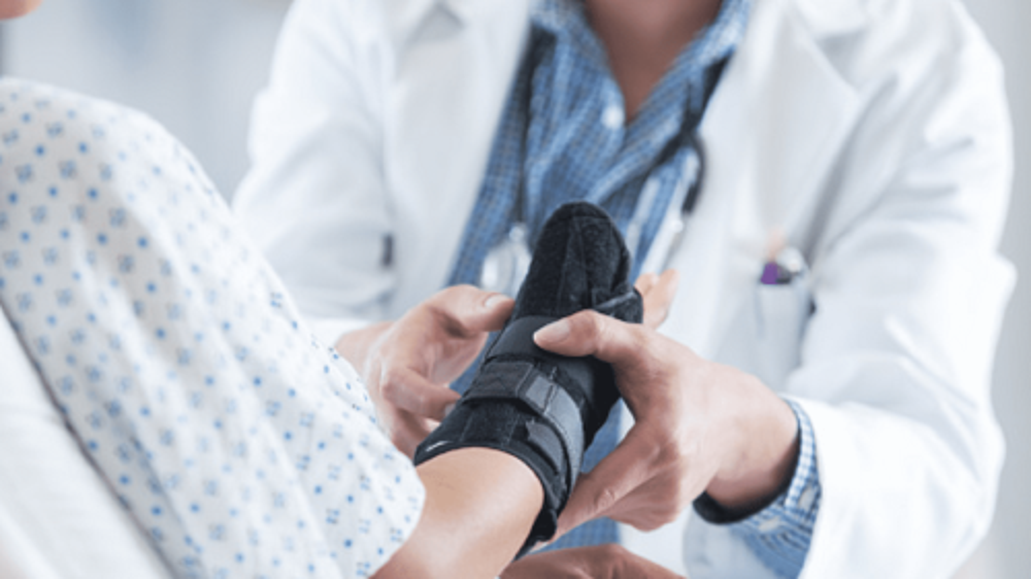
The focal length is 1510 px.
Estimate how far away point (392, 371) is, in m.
0.945
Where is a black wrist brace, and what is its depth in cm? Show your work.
Pixel: (543, 380)
Endpoints: (522, 553), (601, 211)
Span in the image = √((601 − 522)² + (553 − 211)²) = 351 px
Real span ≈ 19.0 cm
Depth = focal length × real span ÷ span in the image = 1510 × 19.0 ÷ 351 = 81.7 cm
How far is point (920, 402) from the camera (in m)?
1.100
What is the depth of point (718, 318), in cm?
119.2
